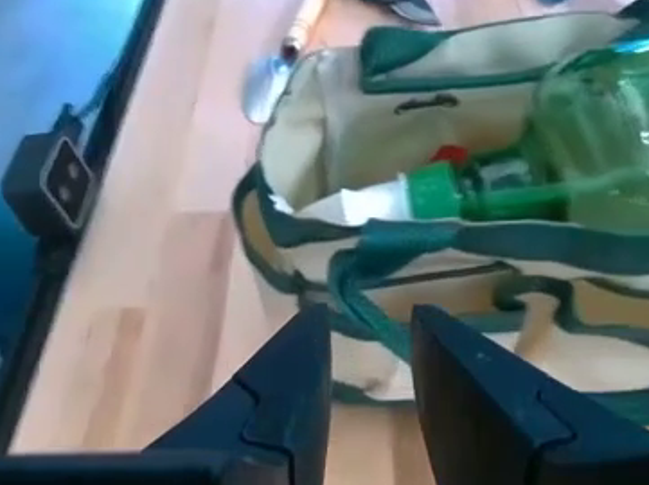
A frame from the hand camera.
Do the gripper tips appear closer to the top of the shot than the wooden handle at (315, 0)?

No.

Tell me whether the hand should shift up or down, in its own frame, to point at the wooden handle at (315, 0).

Up.

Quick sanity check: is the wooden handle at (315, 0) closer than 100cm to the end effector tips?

Yes.

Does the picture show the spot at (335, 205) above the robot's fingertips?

Yes.

